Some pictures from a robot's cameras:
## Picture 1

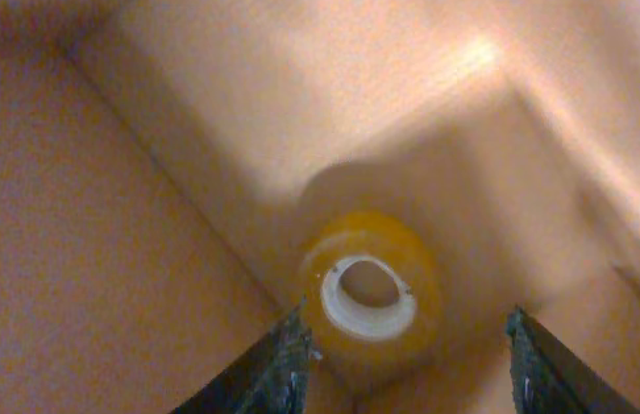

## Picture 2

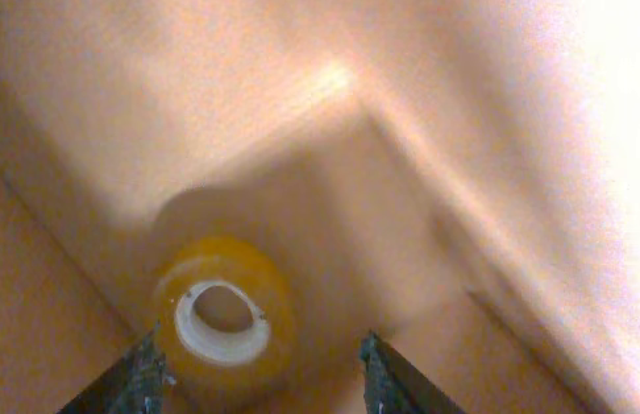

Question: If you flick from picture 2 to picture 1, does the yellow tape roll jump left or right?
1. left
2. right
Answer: 2. right

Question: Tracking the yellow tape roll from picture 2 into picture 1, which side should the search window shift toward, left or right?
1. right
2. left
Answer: 1. right

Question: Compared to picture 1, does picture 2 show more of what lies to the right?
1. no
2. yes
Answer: 2. yes

